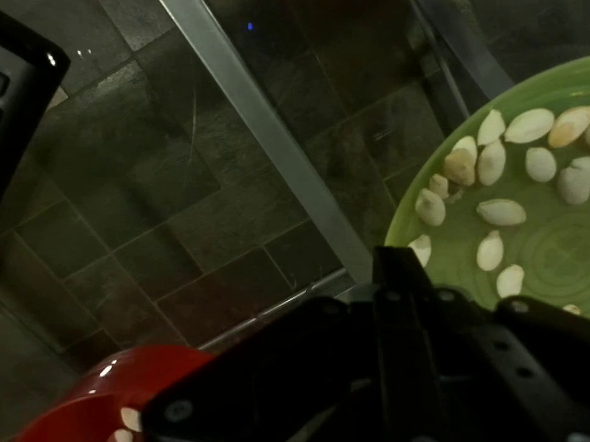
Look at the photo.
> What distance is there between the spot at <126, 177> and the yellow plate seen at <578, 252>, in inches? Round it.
approx. 36 inches
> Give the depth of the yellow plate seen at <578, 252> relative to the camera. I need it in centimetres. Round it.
approx. 20 centimetres
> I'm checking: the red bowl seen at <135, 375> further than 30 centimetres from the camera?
no
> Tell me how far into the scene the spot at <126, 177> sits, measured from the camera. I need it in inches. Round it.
approx. 38 inches
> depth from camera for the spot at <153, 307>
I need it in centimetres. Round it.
approx. 109 centimetres
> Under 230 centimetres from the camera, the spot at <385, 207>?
yes
